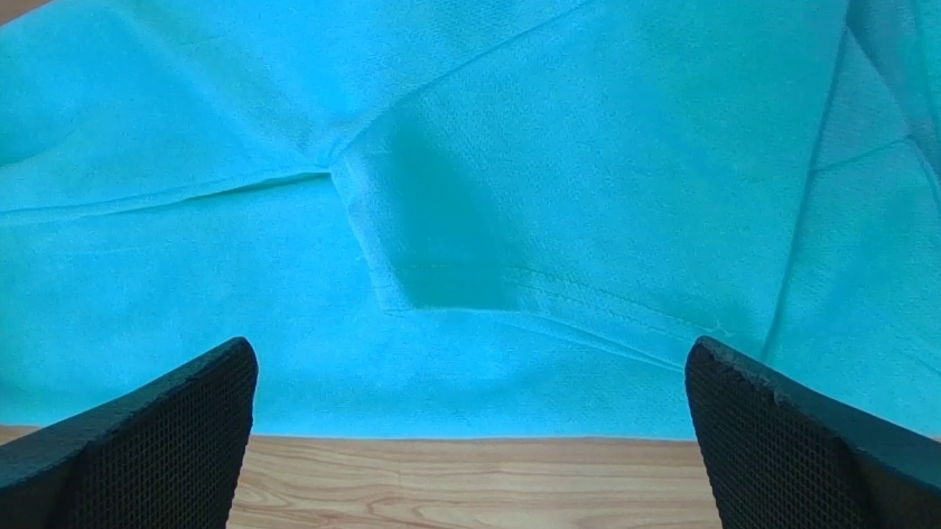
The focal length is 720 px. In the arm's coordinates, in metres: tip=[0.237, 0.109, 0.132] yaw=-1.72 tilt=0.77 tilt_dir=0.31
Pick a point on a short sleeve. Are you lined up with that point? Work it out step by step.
Short sleeve: at (561, 178)
Where the gripper would land, going straight down: (608, 248)
Gap right in the picture ≈ -0.017 m
Gap up in the picture ≈ 0.024 m
Picture right, in the arm's axes = (cos(yaw), sin(yaw)) = (cos(-1.72), sin(-1.72)) = (-0.149, -0.989)
Picture up, in the arm's axes = (-sin(yaw), cos(yaw)) = (0.989, -0.149)
Move = gap right × picture right + gap up × picture up = -0.017 × (-0.149, -0.989) + 0.024 × (0.989, -0.149) = (0.026, 0.013) m
New position = tip + move = (0.237, 0.109) + (0.026, 0.013) = (0.263, 0.122) m
Distance to move = √(0.026² + 0.013²) = 0.029 m
Lined up (within 0.02 m)? 0.029 ≥ 0.02, so no
